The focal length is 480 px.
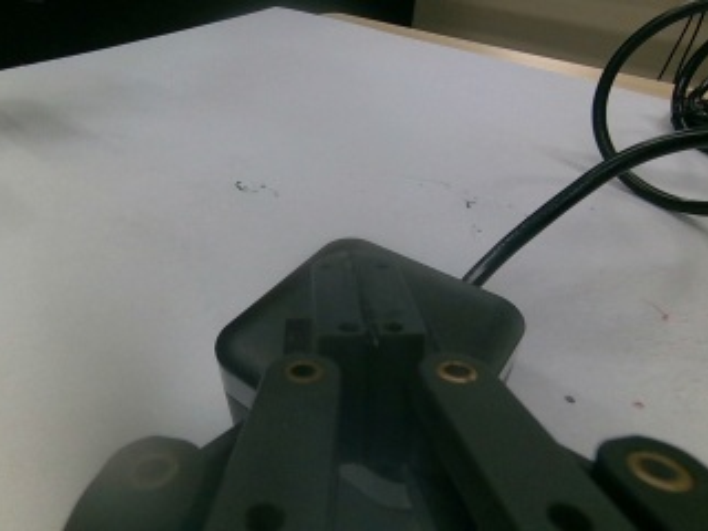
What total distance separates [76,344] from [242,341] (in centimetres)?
11.3

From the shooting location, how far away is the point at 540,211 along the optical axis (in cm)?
18.5

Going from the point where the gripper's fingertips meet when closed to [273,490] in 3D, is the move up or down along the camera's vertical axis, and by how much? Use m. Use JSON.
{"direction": "down", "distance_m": 0.017}

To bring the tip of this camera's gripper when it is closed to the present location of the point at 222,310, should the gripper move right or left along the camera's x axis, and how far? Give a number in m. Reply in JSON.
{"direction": "left", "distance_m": 0.054}

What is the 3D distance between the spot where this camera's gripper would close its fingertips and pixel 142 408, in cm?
10.0

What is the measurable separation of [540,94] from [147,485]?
1.318 ft

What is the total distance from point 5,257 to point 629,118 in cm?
40.0

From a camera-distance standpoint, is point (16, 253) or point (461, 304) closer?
point (461, 304)

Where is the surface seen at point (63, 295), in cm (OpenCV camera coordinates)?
(-13.3, 1.4, 20.7)

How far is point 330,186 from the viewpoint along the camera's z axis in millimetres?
280

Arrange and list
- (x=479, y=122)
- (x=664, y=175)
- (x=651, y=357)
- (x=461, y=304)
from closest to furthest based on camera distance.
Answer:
(x=461, y=304), (x=651, y=357), (x=664, y=175), (x=479, y=122)

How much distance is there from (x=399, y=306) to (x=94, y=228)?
8.60 inches

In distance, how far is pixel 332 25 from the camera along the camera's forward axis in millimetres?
541

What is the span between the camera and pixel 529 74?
1.367 ft

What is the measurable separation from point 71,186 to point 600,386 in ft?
0.961

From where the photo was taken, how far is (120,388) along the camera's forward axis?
0.560 ft

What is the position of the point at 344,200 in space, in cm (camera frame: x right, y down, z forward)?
(-0.6, -3.6, 26.9)

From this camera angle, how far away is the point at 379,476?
0.266ft

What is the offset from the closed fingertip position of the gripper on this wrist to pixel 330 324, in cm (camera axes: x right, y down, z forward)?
(-0.2, 0.4, -3.0)

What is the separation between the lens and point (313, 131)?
33.6 centimetres

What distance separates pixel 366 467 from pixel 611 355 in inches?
5.61

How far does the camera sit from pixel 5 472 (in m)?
0.145

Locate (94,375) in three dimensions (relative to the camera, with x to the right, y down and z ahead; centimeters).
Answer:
(-10.0, 4.2, 17.5)

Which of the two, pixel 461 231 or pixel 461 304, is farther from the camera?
pixel 461 231

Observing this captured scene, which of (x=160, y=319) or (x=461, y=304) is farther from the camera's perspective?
(x=160, y=319)

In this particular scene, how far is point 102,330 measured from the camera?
0.628ft

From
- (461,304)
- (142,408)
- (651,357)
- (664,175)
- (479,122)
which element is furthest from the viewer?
(479,122)
